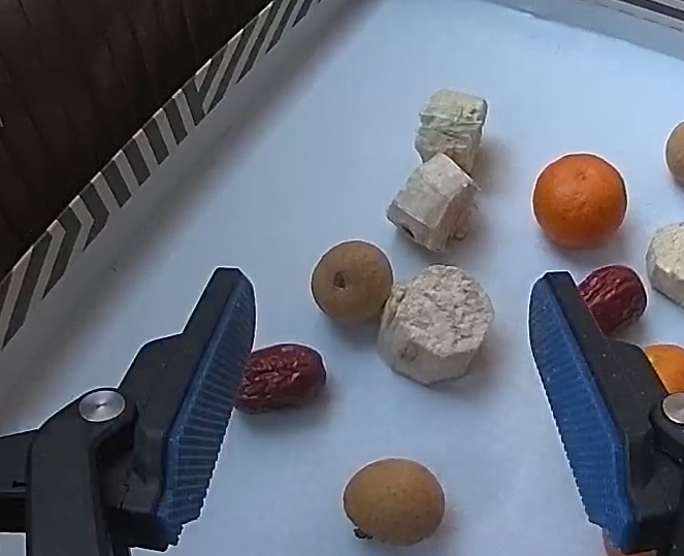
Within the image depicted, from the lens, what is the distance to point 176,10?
14.43 inches

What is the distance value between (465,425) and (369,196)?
0.293ft

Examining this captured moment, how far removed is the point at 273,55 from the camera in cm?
24.8

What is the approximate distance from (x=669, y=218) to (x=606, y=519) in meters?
0.168

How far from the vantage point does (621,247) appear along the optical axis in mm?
205

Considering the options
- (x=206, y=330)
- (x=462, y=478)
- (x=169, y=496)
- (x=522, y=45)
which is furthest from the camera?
(x=522, y=45)

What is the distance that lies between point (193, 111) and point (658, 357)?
17.2cm

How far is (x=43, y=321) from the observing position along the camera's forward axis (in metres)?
0.190

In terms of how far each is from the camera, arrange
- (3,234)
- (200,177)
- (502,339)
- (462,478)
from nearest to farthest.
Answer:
(462,478) < (502,339) < (200,177) < (3,234)

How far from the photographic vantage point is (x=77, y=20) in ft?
0.984

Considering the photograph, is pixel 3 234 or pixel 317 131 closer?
pixel 317 131

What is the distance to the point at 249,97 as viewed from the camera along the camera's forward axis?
0.245 m

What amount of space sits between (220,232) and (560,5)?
187mm

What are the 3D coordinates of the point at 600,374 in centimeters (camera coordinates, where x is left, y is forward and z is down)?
(-3.7, 8.7, 1.6)

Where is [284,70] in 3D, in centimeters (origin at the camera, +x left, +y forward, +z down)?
(2.5, 25.7, -8.6)

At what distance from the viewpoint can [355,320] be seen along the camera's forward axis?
0.621ft

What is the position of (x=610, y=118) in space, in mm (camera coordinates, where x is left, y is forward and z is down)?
(-109, 237, -62)

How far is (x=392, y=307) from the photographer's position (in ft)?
0.584

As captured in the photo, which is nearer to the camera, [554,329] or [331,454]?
[554,329]

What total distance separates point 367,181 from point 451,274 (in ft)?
0.201

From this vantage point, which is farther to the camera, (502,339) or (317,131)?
(317,131)

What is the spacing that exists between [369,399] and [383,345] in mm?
17

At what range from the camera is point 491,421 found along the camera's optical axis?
17.8cm
